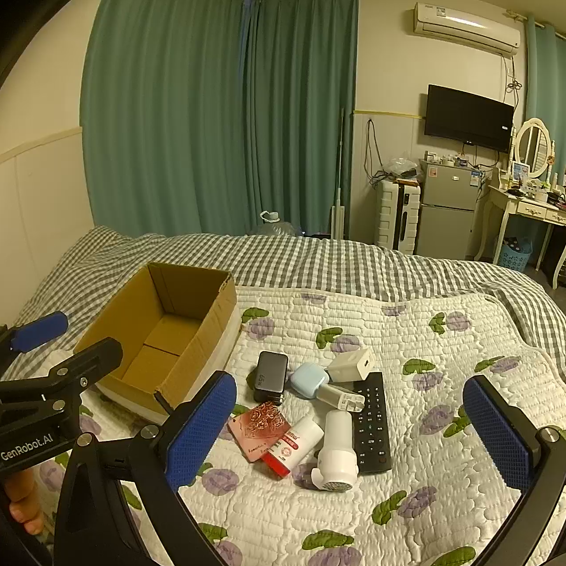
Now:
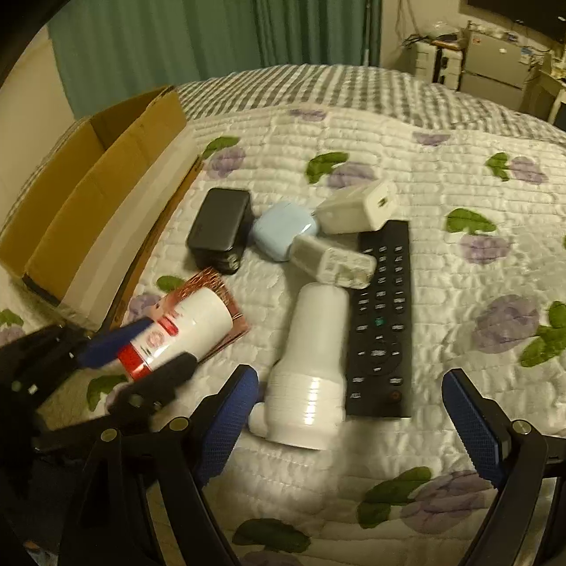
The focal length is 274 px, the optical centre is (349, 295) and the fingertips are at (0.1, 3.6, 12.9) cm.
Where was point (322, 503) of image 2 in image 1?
[352, 517]
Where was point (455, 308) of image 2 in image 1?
[410, 416]
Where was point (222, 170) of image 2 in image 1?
[259, 333]
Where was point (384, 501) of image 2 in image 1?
[386, 510]
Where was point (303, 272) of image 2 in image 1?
[327, 405]
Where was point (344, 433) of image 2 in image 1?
[358, 481]
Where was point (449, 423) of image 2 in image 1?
[412, 469]
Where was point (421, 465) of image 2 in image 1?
[400, 490]
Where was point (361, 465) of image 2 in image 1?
[369, 496]
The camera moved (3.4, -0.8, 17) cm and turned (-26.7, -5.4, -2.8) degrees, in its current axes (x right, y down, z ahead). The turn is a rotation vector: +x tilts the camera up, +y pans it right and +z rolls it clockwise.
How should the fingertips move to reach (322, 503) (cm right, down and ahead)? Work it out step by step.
Match in image 1: (352, 517)
Lens distortion: too large to triangulate
Estimated depth ≈ 11.9 cm
Right of the camera ≈ -1.5 cm
Down from the camera ≈ 11.6 cm
Offset = (right, down, depth) − fingertips = (-1.5, 11.6, 11.9) − (0.1, 3.6, 12.9) = (-1.6, 8.0, -1.0) cm
Between the fingers? no
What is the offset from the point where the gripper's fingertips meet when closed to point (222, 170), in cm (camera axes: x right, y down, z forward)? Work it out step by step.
Match in image 1: (259, 333)
Lens distortion: too large to triangulate
Estimated depth ≈ 25.4 cm
Right of the camera ≈ -13.9 cm
Down from the camera ≈ -13.7 cm
Offset = (right, down, depth) − fingertips = (-13.9, -13.7, 25.4) − (0.1, 3.6, 12.9) = (-14.0, -17.3, 12.5) cm
Between the fingers? no
